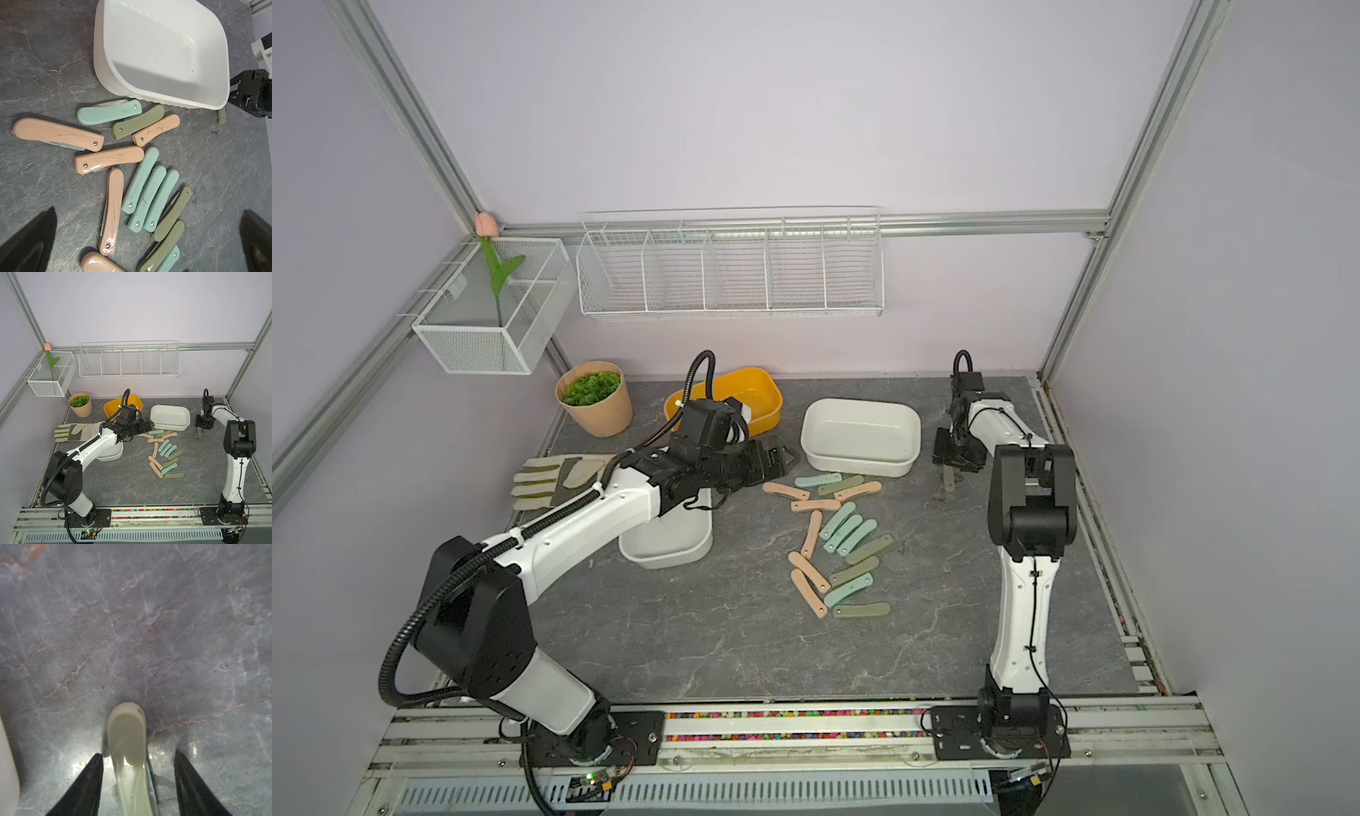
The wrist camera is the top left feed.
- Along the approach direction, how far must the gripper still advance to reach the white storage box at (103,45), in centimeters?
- 14.9 centimeters
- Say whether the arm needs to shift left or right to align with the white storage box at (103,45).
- left
